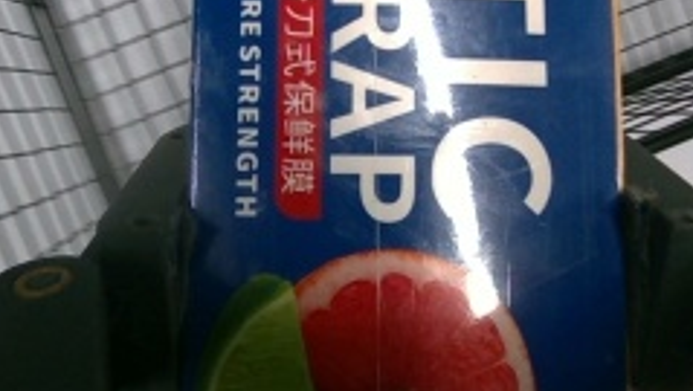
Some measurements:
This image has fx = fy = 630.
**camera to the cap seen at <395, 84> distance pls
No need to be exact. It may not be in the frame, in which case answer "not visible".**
not visible

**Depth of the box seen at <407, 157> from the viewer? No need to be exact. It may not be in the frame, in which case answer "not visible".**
It's 0.08 meters away.

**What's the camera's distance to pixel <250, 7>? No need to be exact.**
The camera is 0.08 meters from pixel <250, 7>.

